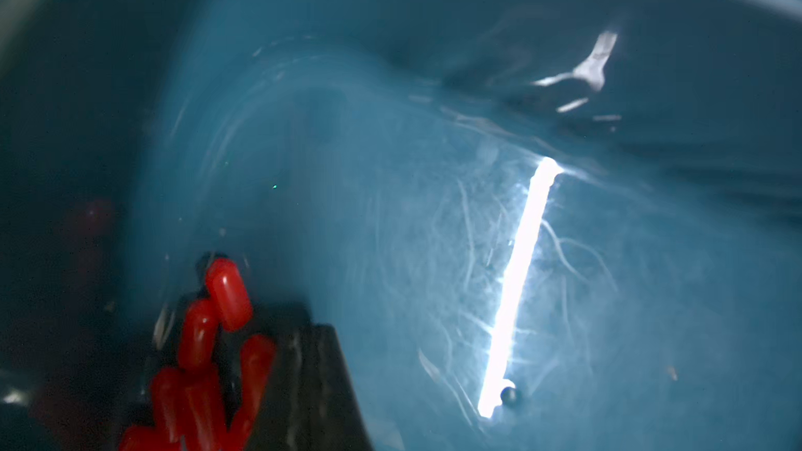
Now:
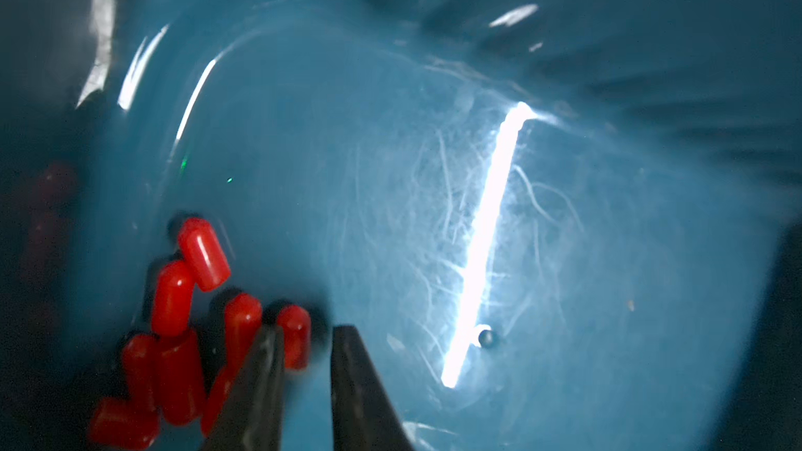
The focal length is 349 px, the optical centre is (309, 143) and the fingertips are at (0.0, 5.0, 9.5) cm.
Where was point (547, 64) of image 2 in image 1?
[573, 124]
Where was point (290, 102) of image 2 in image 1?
[313, 155]
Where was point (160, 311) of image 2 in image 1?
[185, 347]
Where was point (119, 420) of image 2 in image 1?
[146, 447]
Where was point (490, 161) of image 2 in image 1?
[517, 215]
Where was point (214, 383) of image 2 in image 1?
[233, 419]
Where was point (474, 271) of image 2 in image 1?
[497, 326]
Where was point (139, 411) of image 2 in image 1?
[164, 441]
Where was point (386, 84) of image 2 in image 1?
[407, 135]
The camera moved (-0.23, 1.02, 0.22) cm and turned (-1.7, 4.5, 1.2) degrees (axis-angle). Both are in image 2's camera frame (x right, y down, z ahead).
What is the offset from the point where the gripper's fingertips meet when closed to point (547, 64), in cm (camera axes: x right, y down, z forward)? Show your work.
Same point in image 1: (573, 124)
Lens distortion: small, but non-square pixels can throw off triangulation
Estimated depth ≈ 9.0 cm
Right of the camera = (x − centre x) × depth ÷ focal length = (547 − 309) × 9.0 ÷ 349 = 6.1 cm
Down from the camera = (y − centre y) × depth ÷ focal length = (64 − 143) × 9.0 ÷ 349 = -2.0 cm
Offset = (right, down, depth) − fingertips = (6.1, -2.0, 9.0) − (0.0, 5.0, 9.5) = (6.1, -7.0, -0.5) cm
Is that point where the fingertips would close? no
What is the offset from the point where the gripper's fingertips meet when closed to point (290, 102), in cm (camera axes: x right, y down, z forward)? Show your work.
Same point in image 1: (313, 155)
Lens distortion: small, but non-square pixels can throw off triangulation
Estimated depth ≈ 9.5 cm
Right of the camera = (x − centre x) × depth ÷ focal length = (290 − 309) × 9.5 ÷ 349 = -0.5 cm
Down from the camera = (y − centre y) × depth ÷ focal length = (102 − 143) × 9.5 ÷ 349 = -1.1 cm
Offset = (right, down, depth) − fingertips = (-0.5, -1.1, 9.5) − (0.0, 5.0, 9.5) = (-0.5, -6.1, 0.0) cm
Is that point where the fingertips would close? no
